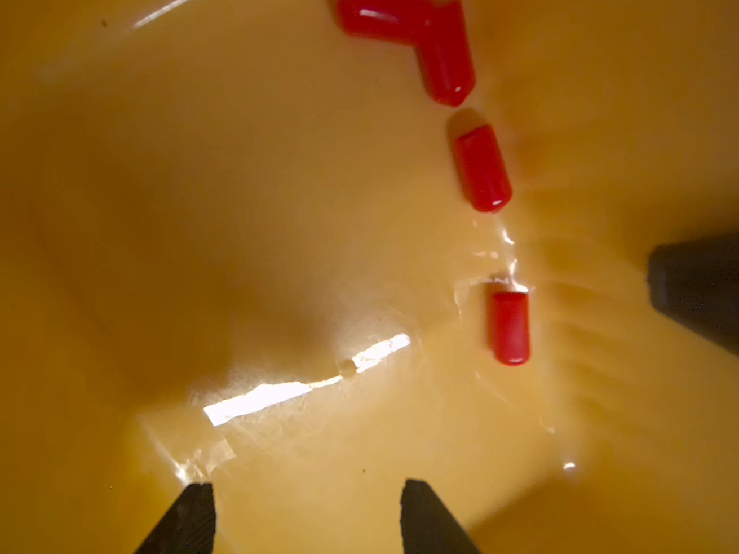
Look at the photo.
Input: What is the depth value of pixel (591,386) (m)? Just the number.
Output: 0.149
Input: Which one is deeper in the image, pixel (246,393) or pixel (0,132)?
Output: pixel (246,393)
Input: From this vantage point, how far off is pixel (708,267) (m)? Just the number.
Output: 0.087
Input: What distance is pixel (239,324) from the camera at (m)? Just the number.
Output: 0.122
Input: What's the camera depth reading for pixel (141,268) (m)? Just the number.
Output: 0.108
